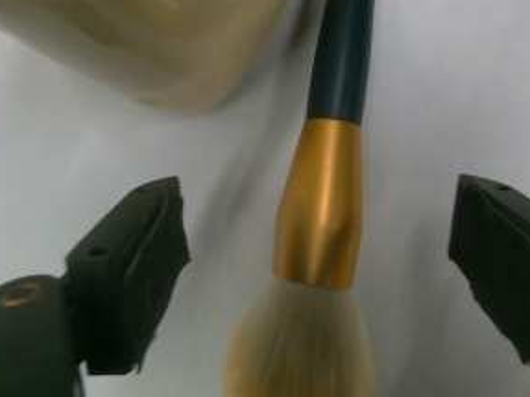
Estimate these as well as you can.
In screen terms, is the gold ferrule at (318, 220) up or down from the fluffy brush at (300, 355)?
up
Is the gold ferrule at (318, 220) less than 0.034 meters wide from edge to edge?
yes
